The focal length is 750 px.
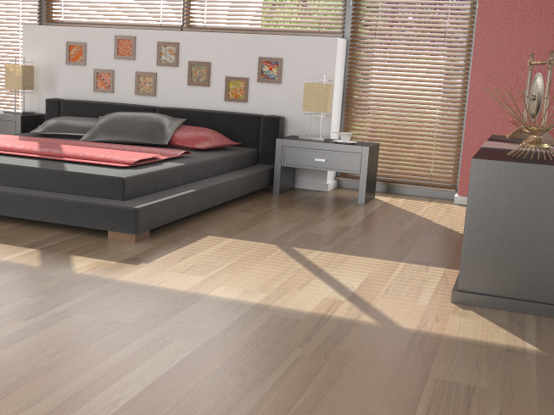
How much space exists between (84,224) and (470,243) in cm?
195

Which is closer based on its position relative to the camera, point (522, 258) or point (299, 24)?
point (522, 258)

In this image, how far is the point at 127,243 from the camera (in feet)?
12.5

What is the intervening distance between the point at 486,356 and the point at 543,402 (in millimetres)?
353

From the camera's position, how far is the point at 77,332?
2515mm

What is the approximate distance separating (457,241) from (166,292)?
203 cm

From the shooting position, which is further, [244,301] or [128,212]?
[128,212]

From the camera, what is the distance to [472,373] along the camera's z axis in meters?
2.41

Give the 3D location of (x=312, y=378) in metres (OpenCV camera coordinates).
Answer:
(0.11, 0.52, 2.28)

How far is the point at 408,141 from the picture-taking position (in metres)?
6.02

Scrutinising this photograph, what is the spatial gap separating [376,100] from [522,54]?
115cm

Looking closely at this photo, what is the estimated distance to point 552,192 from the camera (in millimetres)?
3001

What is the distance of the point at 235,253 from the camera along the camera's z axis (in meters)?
3.76

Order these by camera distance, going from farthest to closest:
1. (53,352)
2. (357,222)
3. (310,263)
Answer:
(357,222)
(310,263)
(53,352)

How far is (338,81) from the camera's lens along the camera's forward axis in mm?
5953

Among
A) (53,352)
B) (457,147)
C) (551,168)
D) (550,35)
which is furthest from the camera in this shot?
(457,147)

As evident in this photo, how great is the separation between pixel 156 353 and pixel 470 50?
13.8 feet

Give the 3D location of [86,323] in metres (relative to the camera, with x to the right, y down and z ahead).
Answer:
(-0.66, 0.41, 2.60)

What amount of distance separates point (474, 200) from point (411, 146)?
2969 mm

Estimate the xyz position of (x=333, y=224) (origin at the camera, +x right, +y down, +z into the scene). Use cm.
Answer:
(35, 10, 468)

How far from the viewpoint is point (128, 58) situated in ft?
20.9

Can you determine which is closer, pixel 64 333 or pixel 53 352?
pixel 53 352

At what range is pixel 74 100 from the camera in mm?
6417
